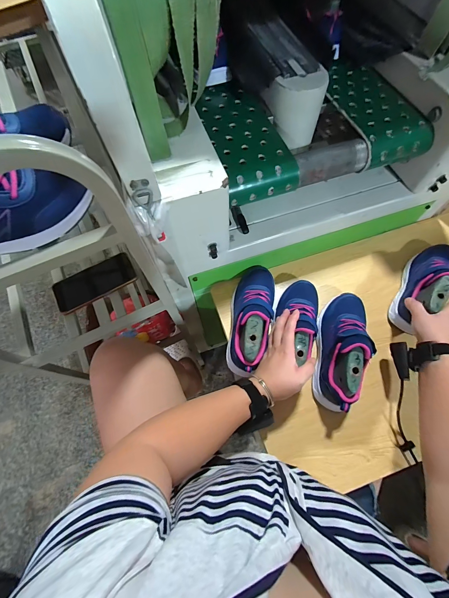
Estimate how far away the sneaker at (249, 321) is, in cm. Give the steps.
Edges: (257, 266), (245, 377)
Physical size parallel to the image plane ≈ 23.2 cm
Size in pixels = √((257 - 245)² + (377 - 266)²) = 112 px
Focal length ≈ 260 px
Distance = focal length · physical size / size in pixels = 260 · 23.2 / 112 = 53.9 cm
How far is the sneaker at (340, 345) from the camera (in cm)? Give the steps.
Edges: (350, 293), (339, 412)
Physical size parallel to the image plane ≈ 23.7 cm
Size in pixels = √((350 - 339)² + (412 - 293)²) = 120 px
Distance = focal length · physical size / size in pixels = 260 · 23.7 / 120 = 51.4 cm
